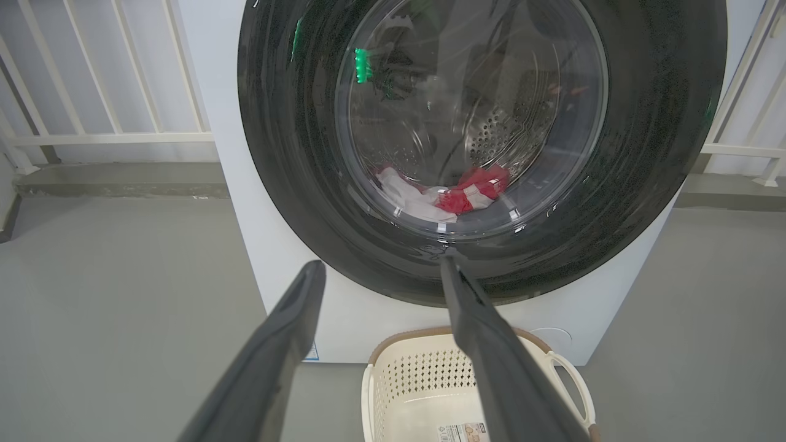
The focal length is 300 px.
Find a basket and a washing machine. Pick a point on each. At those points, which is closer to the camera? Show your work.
Basket: at (419, 391), depth ≈ 50.9 cm
Washing machine: at (470, 129), depth ≈ 40.3 cm
Comparison: 40.3 < 50.9
Closer to the camera: washing machine
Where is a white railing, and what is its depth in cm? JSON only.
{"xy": [121, 137], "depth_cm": 105.2}
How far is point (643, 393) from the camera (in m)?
0.506
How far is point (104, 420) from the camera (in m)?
0.475
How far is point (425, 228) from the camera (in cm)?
42.6
